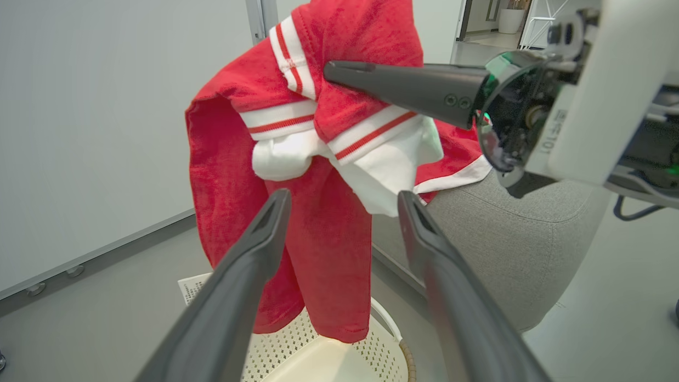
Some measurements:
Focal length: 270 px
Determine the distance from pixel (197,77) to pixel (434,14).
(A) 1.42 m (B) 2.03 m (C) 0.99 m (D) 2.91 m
(C) 0.99 m
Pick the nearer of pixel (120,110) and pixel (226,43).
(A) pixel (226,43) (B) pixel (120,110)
(B) pixel (120,110)
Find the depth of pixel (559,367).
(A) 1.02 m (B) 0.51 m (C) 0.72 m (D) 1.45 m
(B) 0.51 m
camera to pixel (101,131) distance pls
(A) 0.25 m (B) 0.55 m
(B) 0.55 m
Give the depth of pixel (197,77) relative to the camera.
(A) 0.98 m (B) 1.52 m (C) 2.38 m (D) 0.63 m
(D) 0.63 m
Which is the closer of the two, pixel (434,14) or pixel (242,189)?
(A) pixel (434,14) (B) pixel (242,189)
(B) pixel (242,189)
